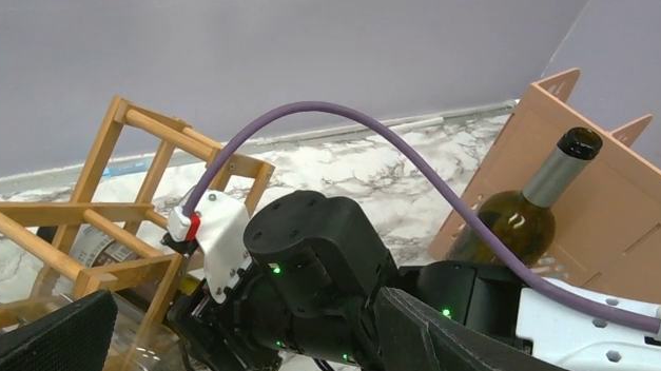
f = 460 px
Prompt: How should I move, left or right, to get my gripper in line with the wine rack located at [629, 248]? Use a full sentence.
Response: Relative to my fingers, the wine rack located at [629, 248] is on my right.

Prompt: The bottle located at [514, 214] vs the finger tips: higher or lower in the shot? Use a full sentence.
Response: The bottle located at [514, 214] is higher in the shot.

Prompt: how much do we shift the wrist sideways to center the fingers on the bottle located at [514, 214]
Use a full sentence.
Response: I need to move sideways to line up with the bottle located at [514, 214], and the move is 23.7 cm to the right.

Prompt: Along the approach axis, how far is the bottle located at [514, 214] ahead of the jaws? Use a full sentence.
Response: Ignoring sideways offset, the bottle located at [514, 214] is ahead of the fingertips along the gripper's pointing direction by 20.3 cm.

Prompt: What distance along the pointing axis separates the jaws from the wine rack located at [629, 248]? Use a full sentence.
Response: Depth-wise, along the approach, the wine rack located at [629, 248] lies in front of the fingers by 17.1 cm.

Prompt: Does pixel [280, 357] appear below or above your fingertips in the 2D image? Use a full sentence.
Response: Pixel [280, 357] appears below the fingertips in the 2D image.

